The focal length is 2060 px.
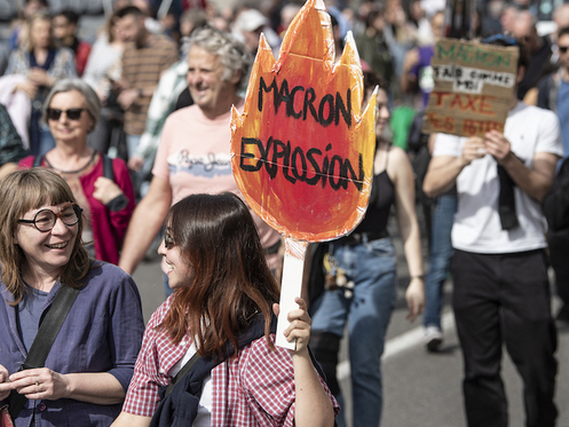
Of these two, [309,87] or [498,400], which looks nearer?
[309,87]

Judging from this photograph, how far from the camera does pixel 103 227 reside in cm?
916

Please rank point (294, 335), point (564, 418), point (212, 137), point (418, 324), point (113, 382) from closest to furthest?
point (294, 335), point (113, 382), point (212, 137), point (564, 418), point (418, 324)

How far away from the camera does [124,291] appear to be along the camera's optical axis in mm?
6342

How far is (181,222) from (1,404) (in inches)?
40.0

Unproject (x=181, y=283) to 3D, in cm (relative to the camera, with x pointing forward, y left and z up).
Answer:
(553, 28, -19)

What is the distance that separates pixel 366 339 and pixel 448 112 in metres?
1.09

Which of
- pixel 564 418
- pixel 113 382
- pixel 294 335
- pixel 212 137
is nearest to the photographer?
pixel 294 335

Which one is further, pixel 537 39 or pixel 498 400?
pixel 537 39

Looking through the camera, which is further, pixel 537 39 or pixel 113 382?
pixel 537 39

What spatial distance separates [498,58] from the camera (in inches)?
366

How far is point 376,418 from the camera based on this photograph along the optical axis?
939 cm

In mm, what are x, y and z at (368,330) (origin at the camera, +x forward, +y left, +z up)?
(9365, -379, -530)

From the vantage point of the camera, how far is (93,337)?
20.4ft

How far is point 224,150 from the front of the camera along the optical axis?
8941 mm

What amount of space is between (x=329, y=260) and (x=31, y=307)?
3.23 m

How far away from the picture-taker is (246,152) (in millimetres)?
5341

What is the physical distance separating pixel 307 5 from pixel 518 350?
173 inches

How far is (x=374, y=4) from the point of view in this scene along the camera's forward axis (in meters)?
36.5

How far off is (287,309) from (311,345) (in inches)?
170

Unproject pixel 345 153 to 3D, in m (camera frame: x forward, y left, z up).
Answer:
(5.13, -0.15, 0.15)

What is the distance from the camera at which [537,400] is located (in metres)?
9.37

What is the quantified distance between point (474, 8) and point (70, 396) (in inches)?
242
